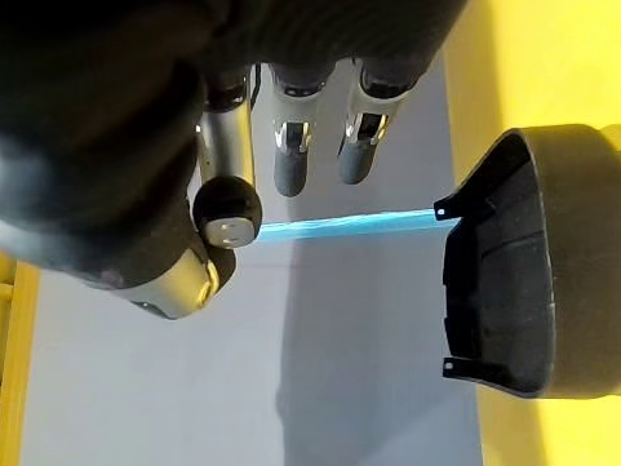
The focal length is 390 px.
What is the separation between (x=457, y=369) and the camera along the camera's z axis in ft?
1.174

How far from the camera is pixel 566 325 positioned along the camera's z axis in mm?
240

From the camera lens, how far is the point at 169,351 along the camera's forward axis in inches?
33.38

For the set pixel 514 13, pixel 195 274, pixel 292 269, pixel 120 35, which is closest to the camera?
pixel 120 35

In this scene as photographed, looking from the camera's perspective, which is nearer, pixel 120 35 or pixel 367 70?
pixel 120 35

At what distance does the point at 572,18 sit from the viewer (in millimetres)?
341

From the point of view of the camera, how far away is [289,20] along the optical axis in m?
0.066

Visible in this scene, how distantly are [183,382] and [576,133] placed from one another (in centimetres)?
80.9

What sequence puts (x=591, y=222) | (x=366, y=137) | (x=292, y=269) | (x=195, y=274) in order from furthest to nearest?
(x=292, y=269) → (x=591, y=222) → (x=366, y=137) → (x=195, y=274)

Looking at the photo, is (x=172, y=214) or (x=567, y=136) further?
(x=567, y=136)

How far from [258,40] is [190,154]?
24mm

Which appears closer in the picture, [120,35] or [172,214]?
[120,35]

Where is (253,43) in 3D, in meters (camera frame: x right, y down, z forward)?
(-0.010, -0.032, 0.067)

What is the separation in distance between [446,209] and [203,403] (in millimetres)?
660

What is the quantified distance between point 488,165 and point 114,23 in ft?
1.167

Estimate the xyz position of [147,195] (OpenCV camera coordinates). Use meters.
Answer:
(-0.029, -0.007, 0.067)

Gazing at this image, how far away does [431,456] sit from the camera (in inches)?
27.31

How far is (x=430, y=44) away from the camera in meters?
0.087

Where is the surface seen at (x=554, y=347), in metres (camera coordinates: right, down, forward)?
(0.141, 0.068, 0.242)

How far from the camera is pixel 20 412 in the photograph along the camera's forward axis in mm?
488

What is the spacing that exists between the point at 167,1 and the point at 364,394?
78.6 centimetres

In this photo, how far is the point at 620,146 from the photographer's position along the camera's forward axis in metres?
0.286

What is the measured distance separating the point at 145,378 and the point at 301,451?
0.386 m
